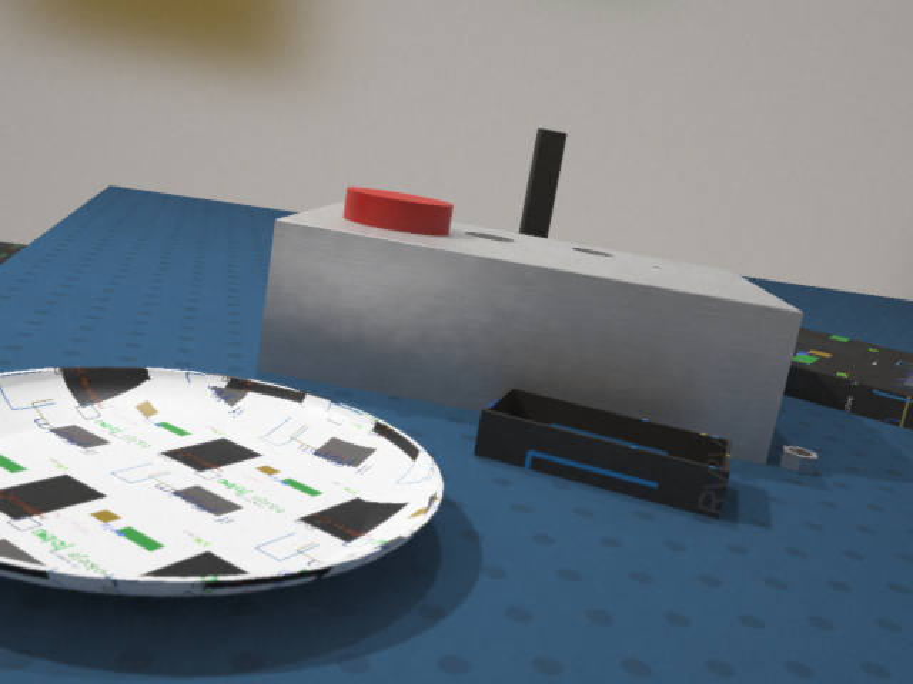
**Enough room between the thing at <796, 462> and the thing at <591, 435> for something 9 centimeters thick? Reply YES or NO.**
NO

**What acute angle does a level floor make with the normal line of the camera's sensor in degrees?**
12 degrees

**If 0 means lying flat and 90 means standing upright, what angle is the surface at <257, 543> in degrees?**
0 degrees

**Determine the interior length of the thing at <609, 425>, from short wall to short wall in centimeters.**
8 centimeters

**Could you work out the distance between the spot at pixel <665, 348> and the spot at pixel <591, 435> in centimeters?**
5 centimeters

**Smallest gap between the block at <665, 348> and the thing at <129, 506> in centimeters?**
6 centimeters

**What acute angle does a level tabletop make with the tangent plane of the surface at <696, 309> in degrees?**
90 degrees

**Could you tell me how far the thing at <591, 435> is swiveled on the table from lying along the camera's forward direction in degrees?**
75 degrees

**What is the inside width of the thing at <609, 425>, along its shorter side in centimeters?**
4 centimeters

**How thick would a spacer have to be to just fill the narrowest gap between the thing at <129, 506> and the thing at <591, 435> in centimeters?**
4 centimeters

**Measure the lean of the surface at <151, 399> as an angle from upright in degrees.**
63 degrees

